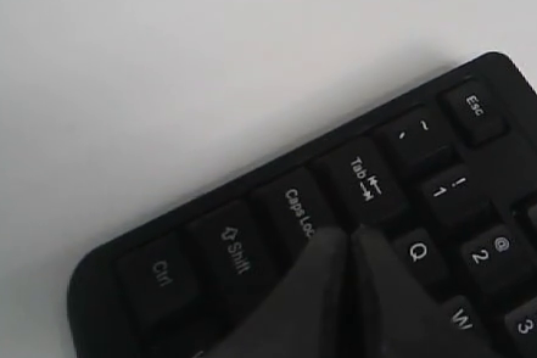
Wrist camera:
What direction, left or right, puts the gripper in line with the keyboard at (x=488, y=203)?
right

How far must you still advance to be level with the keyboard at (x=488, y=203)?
1.6 in

